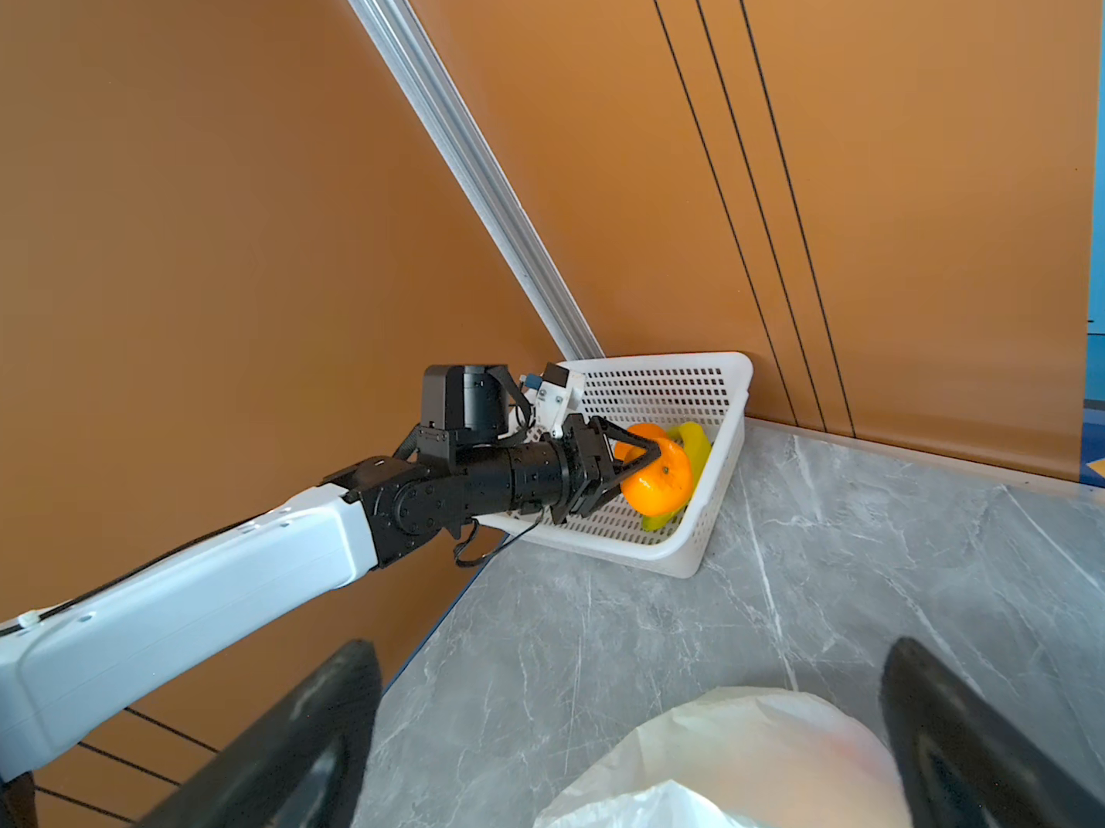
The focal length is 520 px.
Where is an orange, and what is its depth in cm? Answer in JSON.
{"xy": [658, 490], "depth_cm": 56.2}
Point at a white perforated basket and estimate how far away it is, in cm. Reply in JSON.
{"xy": [669, 390], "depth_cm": 69.5}
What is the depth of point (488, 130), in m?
0.657
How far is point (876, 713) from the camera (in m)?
0.399
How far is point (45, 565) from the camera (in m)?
0.459
